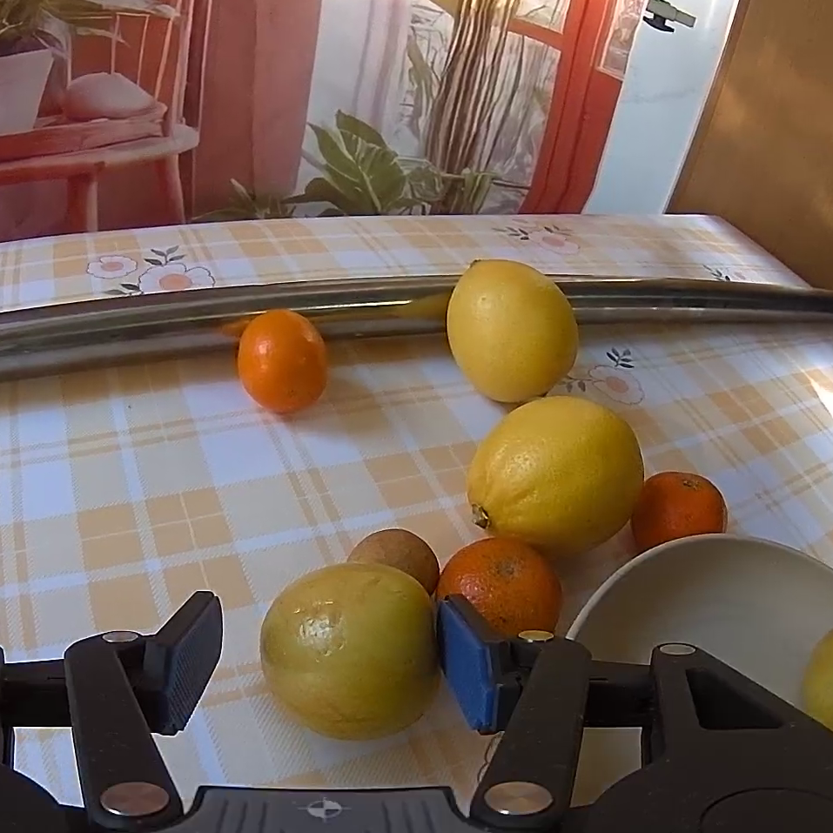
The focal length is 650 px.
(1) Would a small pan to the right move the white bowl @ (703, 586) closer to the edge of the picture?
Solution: No.
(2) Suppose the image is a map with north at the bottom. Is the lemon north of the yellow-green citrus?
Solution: No.
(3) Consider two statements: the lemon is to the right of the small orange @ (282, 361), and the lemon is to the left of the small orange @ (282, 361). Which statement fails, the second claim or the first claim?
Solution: The second claim.
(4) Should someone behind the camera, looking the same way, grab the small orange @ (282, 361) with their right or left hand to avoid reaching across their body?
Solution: Left.
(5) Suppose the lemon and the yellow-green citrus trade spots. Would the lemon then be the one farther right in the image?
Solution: No.
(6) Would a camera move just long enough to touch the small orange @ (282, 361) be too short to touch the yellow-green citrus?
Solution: No.
